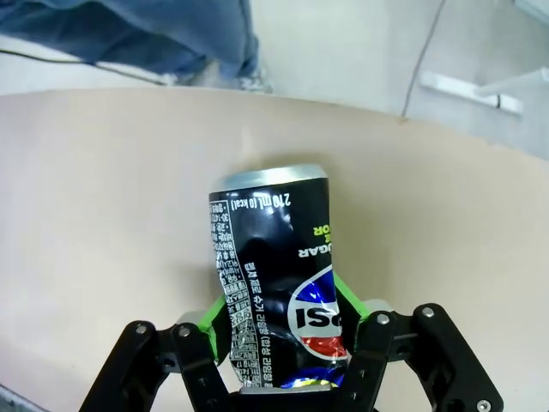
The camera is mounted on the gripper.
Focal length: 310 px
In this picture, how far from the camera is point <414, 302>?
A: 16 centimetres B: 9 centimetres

A

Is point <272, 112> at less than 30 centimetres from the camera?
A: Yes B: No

A

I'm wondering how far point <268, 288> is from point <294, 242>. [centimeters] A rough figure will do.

2 centimetres

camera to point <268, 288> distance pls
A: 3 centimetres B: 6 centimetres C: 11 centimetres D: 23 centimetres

C

